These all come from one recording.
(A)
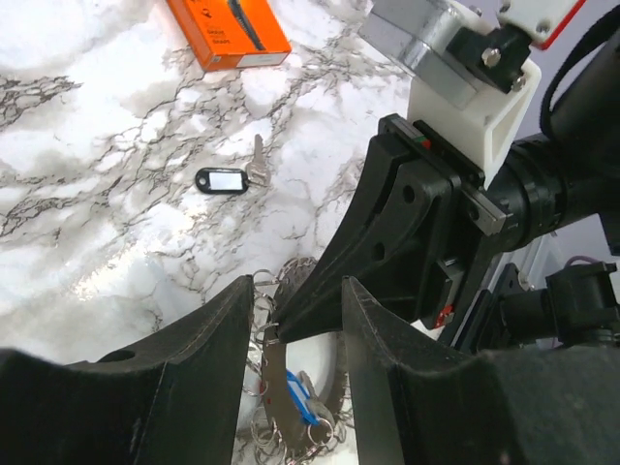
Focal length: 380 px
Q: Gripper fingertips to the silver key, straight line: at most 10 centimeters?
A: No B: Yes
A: A
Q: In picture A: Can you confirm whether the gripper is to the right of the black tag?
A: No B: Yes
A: B
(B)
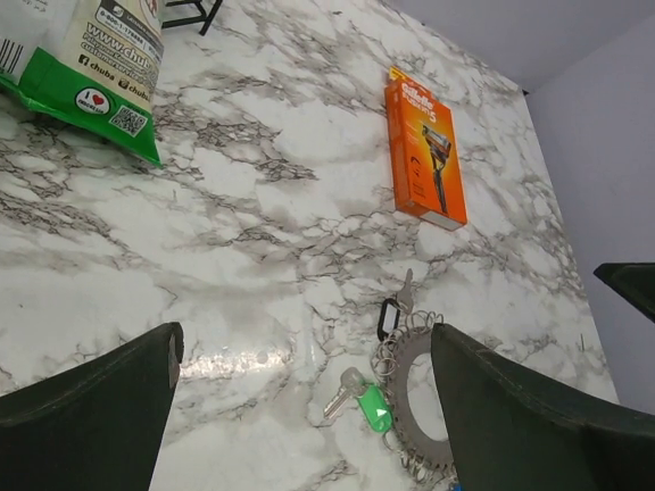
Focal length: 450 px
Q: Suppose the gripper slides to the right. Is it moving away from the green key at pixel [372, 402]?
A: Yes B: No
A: B
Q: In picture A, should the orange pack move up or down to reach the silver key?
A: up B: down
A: B
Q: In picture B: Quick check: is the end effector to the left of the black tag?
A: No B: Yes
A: B
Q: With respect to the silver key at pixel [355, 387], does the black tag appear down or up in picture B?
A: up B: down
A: A
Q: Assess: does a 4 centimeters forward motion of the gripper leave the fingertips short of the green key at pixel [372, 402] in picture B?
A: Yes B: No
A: A
